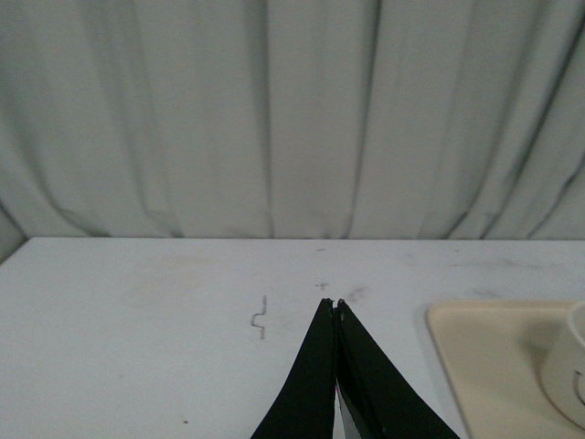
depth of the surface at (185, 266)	52.4 centimeters.
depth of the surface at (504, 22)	39.1 centimeters.
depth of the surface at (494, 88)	43.3 centimeters.
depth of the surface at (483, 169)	49.9 centimeters.
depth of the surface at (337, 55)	39.7 centimeters.
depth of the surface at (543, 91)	42.9 centimeters.
